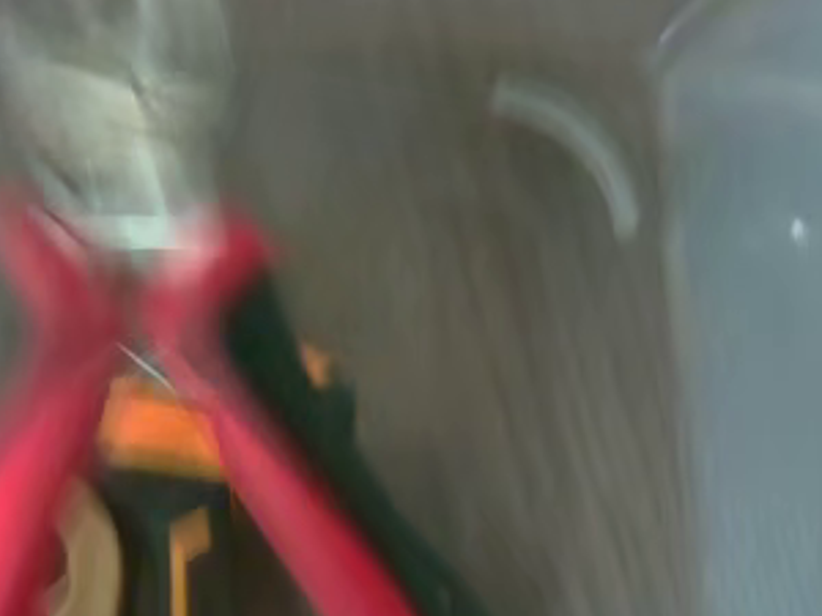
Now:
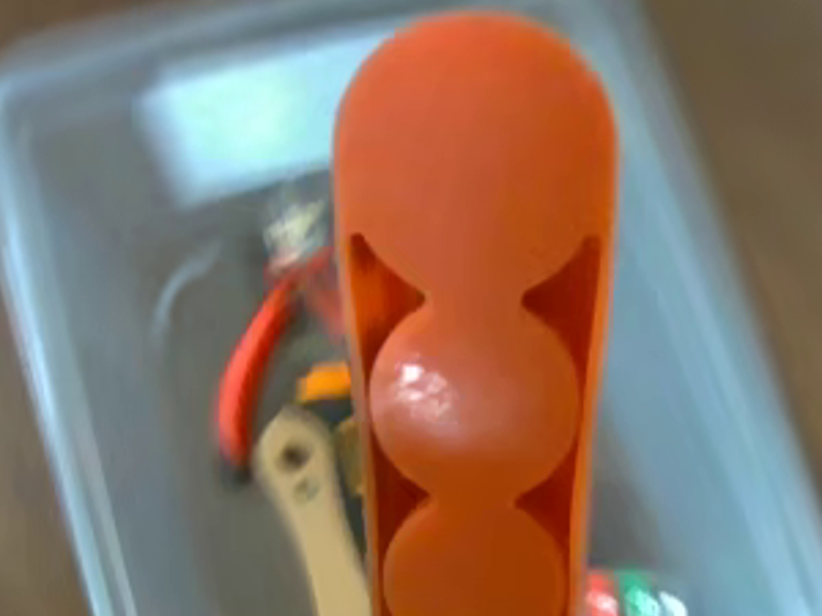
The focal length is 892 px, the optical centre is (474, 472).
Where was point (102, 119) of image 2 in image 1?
out of view
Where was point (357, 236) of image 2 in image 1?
moved
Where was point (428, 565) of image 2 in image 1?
moved
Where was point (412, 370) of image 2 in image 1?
moved
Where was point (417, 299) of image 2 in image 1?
moved
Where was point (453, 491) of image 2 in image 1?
moved
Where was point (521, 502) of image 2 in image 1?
moved
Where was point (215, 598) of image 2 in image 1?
out of view
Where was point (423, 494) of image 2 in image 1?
moved
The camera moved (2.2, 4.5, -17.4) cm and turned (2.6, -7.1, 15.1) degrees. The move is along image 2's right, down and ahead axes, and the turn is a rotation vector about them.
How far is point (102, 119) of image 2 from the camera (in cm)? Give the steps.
Match in image 1: out of view, so can't triangulate
Depth by eye: about 26.4 cm
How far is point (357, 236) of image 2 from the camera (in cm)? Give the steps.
Match in image 1: it moved, so can't triangulate
Depth by eye: about 6.2 cm
